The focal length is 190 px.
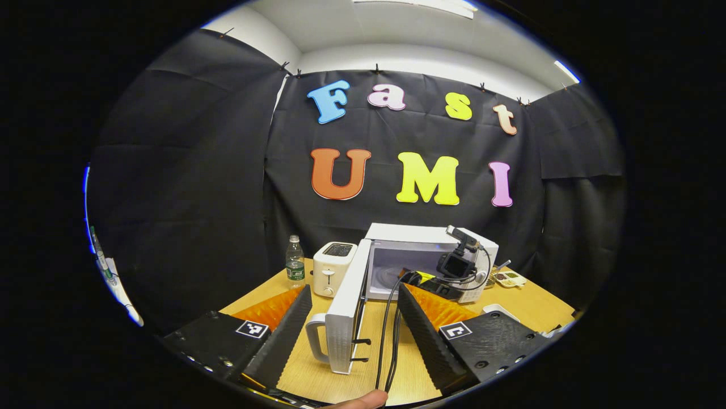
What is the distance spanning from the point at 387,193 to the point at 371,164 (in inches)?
7.07

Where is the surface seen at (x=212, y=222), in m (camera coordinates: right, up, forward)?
(-0.621, -0.076, 0.578)

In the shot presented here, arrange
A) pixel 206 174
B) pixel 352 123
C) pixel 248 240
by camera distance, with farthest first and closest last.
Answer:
pixel 352 123
pixel 248 240
pixel 206 174

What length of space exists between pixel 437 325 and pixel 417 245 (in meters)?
0.373

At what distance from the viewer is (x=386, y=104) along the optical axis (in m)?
0.847

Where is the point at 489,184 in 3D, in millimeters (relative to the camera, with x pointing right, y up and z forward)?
(684, 129, 771)

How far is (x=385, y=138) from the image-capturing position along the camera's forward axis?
0.856 metres

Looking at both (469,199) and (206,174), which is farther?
(469,199)

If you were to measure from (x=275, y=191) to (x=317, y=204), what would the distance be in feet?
0.766

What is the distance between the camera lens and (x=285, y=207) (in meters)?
0.857

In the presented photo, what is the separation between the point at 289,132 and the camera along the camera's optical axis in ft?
2.788

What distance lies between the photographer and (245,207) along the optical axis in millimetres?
721

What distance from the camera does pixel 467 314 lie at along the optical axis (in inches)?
3.21

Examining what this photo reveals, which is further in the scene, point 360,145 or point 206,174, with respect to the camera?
point 360,145

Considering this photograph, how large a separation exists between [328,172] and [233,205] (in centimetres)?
49.0

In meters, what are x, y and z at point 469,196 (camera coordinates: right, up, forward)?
(0.556, 0.058, 0.796)

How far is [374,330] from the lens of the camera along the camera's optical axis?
345 millimetres

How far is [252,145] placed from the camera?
0.716m

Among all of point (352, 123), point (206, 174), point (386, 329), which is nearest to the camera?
point (386, 329)

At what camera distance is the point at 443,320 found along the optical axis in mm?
81

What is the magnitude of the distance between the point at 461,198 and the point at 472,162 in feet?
0.774

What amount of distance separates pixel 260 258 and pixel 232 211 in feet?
1.048

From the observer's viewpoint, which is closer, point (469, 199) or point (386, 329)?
point (386, 329)
